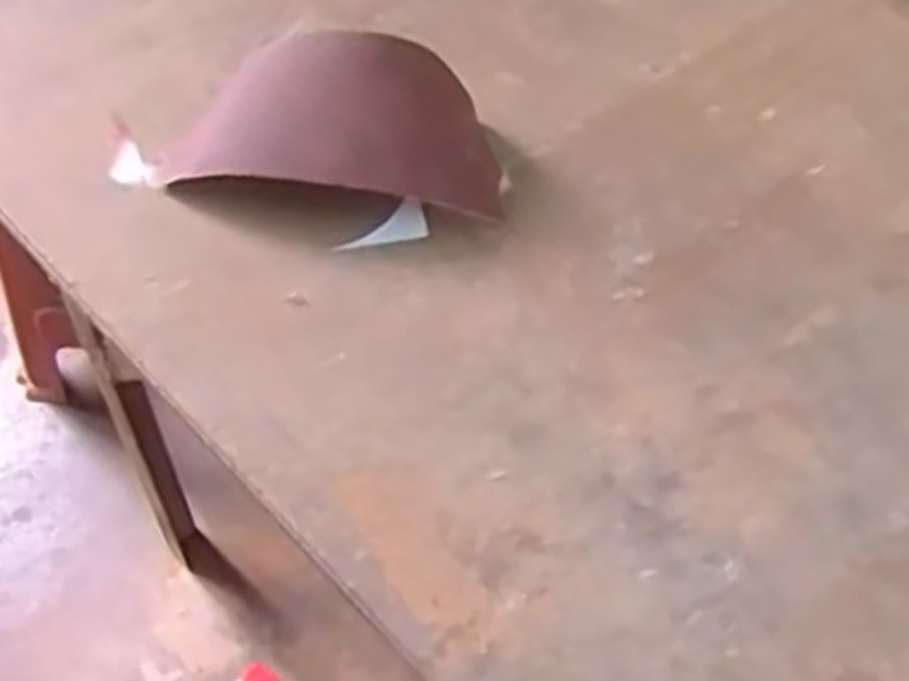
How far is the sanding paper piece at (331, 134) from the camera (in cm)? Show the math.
Edge pixels: (166, 162), (502, 195)
Physical span ≈ 18.8 cm
Span in the image = √((502 - 166)² + (195 - 162)²) = 338 px
Focal length ≈ 1190 px
Depth = focal length × physical span / span in the image = 1190 × 18.8 / 338 = 66.2 cm
